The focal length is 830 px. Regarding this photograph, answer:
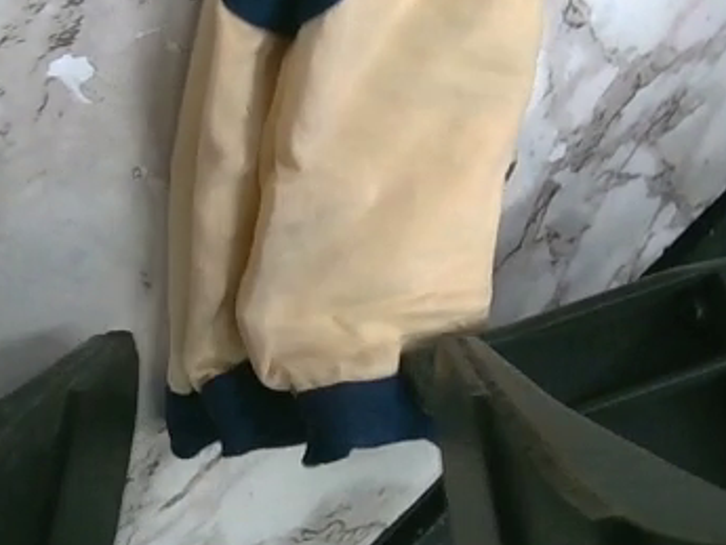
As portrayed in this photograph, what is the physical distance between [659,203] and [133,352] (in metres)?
0.231

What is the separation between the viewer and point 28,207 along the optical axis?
139 mm

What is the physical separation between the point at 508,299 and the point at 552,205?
3.3 centimetres

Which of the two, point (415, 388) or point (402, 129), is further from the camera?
point (415, 388)

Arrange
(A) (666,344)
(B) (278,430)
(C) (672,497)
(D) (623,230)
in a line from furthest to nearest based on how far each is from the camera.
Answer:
(D) (623,230), (A) (666,344), (B) (278,430), (C) (672,497)

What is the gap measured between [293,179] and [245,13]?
3.1 cm

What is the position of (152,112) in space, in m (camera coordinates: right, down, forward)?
(-0.039, -0.029, 0.149)

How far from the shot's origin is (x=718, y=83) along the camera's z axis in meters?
0.311

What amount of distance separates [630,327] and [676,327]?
1.2 centimetres

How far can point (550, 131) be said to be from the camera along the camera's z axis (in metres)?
0.243

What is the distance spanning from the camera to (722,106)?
321mm

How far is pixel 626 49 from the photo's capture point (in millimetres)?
256

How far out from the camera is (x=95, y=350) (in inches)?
5.07

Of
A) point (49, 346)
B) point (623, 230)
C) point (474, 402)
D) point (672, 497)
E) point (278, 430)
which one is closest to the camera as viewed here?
point (672, 497)

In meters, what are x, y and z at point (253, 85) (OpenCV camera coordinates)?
(-0.019, -0.033, 0.145)

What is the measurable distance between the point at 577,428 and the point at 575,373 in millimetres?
99

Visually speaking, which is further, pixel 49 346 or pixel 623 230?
pixel 623 230

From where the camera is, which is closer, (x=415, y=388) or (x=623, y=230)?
(x=415, y=388)

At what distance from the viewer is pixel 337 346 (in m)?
0.174

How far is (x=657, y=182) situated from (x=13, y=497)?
26.8 centimetres

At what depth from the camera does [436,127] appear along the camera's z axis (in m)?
0.172

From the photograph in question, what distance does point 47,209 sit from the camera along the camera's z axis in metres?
0.141

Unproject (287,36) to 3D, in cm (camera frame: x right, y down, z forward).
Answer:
(-1.3, -4.1, 14.2)
